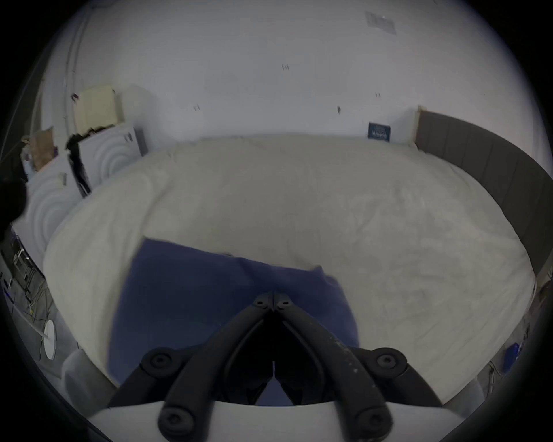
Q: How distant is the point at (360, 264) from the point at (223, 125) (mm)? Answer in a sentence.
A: The straight-line distance between the point at (223, 125) and the point at (360, 264) is 1190 mm.
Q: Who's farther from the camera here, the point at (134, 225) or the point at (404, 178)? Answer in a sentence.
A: Comparing the point at (134, 225) with the point at (404, 178), the object at greater depth is the point at (404, 178).
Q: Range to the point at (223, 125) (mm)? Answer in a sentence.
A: Along the camera's viewing axis, the point at (223, 125) is 988 mm out.
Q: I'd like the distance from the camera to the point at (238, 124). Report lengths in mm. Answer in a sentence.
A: The distance between the lens and the point at (238, 124) is 978 mm.
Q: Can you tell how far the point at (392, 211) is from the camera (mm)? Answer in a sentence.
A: Measured from the camera, the point at (392, 211) is 238 mm away.
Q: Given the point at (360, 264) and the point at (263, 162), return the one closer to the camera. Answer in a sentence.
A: Of the point at (360, 264) and the point at (263, 162), nearest the camera position is the point at (360, 264).
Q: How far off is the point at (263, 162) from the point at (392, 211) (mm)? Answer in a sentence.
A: The straight-line distance between the point at (392, 211) and the point at (263, 162) is 319 mm.
